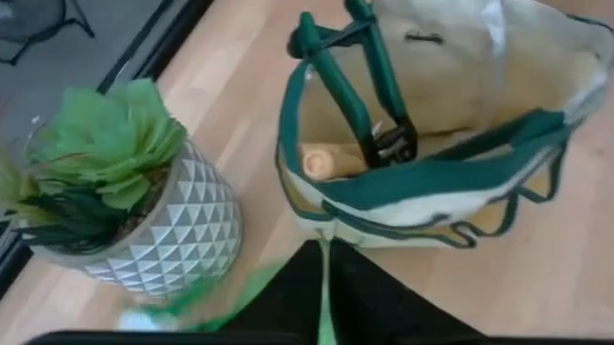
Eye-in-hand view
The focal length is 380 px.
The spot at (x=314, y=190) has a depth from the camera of 8.5 inches.
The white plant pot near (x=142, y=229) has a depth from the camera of 9.1 inches.
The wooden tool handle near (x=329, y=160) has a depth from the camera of 8.0 inches.
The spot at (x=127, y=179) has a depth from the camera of 8.8 inches.
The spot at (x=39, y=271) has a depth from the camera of 15.2 inches.
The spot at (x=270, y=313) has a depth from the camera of 2.5 inches.
